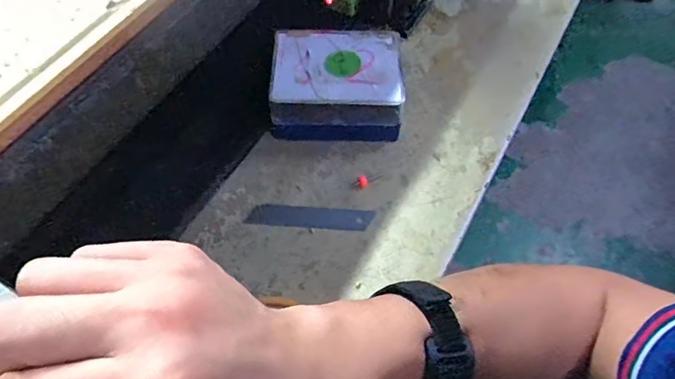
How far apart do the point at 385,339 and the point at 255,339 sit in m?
0.077

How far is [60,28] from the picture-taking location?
0.231 metres

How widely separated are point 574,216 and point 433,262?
0.200 m

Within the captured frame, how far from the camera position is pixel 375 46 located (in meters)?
0.398

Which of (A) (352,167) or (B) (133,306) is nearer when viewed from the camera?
(B) (133,306)

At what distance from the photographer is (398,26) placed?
1.416 ft

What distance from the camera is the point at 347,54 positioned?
39.4cm

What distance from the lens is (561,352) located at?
0.296 m

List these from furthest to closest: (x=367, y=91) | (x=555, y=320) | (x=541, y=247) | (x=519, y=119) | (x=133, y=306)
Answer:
(x=541, y=247) → (x=519, y=119) → (x=367, y=91) → (x=555, y=320) → (x=133, y=306)

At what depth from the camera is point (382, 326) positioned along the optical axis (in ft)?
0.814

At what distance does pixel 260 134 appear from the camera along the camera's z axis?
412 millimetres

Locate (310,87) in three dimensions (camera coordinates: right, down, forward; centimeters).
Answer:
(-2.1, -8.1, 37.7)

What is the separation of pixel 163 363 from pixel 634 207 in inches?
15.26

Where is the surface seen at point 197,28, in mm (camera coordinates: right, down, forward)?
(-80, -92, 272)

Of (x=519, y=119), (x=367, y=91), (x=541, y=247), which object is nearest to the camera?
(x=367, y=91)

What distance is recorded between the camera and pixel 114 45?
0.777 ft

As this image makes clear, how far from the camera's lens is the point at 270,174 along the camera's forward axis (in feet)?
1.298

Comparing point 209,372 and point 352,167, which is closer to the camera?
point 209,372

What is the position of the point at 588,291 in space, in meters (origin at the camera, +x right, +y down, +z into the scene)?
(0.167, 0.068, 0.316)

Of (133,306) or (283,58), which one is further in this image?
(283,58)

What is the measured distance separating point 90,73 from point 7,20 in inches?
1.92

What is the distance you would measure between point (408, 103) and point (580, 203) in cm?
18.9

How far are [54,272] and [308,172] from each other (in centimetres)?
23.7
